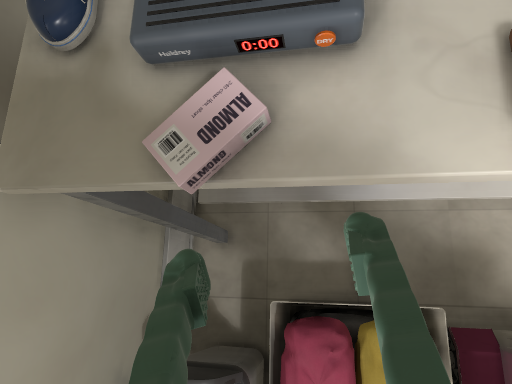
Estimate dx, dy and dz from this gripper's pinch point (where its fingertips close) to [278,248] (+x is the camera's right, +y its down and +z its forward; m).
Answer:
(0.071, 0.170, 1.050)

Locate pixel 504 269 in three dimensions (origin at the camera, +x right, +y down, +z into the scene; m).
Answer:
(0.775, 0.242, 1.067)

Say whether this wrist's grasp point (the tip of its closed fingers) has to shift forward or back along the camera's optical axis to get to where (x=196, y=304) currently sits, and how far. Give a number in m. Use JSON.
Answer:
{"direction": "back", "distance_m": 0.033}

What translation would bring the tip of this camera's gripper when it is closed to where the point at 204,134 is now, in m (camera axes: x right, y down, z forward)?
(-0.062, -0.090, 0.181)

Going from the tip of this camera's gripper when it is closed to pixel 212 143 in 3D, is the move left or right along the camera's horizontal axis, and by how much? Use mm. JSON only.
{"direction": "left", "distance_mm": 54}

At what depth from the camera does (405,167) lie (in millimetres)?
338

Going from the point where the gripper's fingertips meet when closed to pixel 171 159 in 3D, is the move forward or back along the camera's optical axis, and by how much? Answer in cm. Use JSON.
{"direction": "forward", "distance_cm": 18.2}

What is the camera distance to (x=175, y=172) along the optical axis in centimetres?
34.8

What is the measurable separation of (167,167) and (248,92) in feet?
0.373

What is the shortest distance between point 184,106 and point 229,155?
0.070m

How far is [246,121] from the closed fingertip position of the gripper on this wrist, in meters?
0.204

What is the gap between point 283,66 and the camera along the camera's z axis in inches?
15.44

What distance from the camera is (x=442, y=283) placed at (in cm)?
109.2

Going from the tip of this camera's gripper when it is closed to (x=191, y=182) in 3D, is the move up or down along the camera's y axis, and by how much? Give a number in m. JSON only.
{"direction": "up", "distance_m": 0.041}

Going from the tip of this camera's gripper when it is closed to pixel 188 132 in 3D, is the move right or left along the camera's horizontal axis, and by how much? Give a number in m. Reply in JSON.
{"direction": "left", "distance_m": 0.080}

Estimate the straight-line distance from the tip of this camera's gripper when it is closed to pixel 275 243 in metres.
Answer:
1.069

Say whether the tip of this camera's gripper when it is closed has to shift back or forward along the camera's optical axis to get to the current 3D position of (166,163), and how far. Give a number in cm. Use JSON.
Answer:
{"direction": "forward", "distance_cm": 18.2}

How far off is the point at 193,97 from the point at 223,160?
0.074 metres

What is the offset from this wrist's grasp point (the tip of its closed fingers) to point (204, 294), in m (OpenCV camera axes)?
(-0.033, 0.015, -0.015)

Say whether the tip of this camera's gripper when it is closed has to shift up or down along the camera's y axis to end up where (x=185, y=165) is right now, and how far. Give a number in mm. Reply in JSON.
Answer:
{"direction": "up", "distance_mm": 58}
